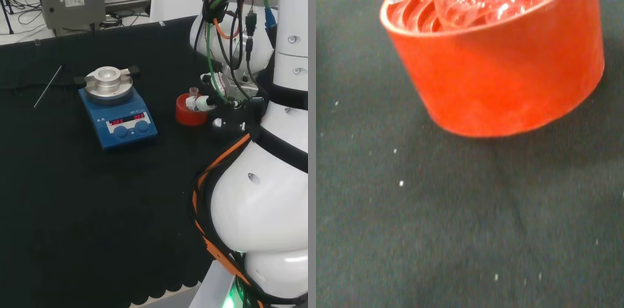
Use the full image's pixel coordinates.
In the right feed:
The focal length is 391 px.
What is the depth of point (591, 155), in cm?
15.0
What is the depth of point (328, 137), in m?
0.20
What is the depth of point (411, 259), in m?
0.14
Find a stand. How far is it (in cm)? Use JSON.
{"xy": [500, 70], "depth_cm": 14.9}
